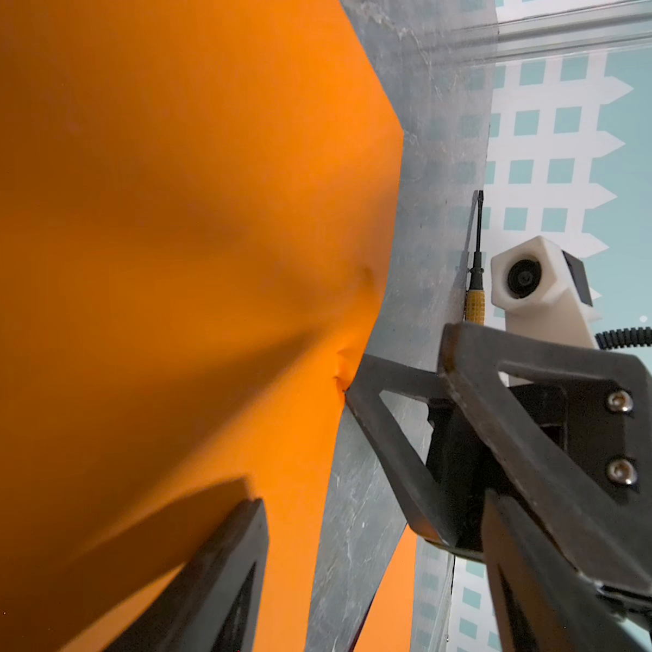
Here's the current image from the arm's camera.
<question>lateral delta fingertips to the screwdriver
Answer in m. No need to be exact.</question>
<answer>0.13 m right</answer>
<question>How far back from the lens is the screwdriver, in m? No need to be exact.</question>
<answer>Roughly 0.42 m</answer>
